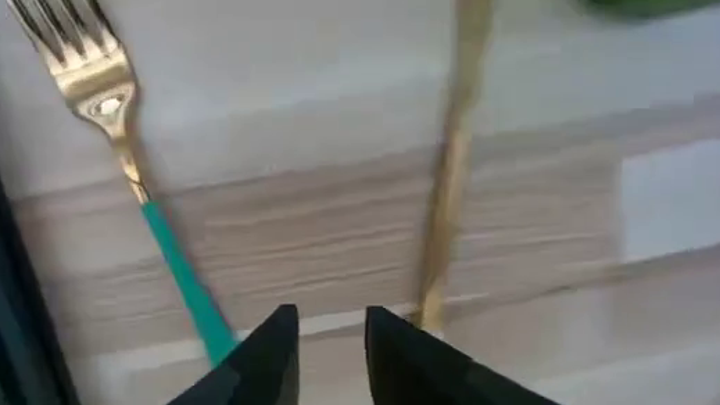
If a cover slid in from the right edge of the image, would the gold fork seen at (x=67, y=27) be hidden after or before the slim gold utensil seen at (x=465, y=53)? after
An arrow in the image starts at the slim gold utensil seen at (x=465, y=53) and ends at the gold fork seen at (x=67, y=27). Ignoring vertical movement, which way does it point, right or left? left
